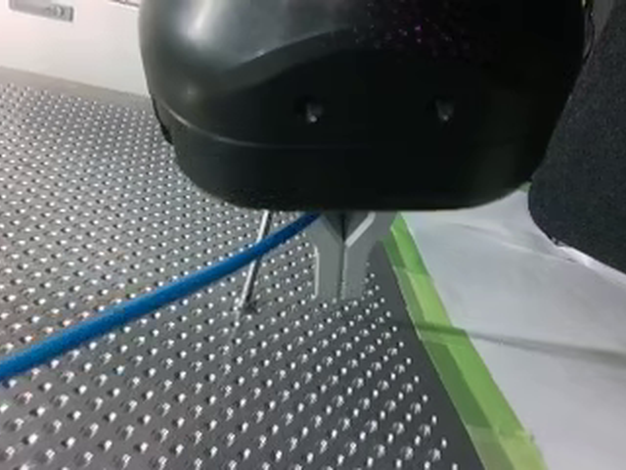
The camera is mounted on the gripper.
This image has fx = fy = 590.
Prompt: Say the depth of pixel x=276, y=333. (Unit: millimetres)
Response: 458

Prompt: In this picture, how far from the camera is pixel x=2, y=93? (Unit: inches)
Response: 28.1

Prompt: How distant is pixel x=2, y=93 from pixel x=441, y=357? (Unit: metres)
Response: 0.593

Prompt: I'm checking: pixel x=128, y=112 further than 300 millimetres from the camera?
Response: Yes

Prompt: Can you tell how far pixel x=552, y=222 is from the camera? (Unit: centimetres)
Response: 88.0

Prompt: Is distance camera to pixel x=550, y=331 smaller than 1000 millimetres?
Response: Yes

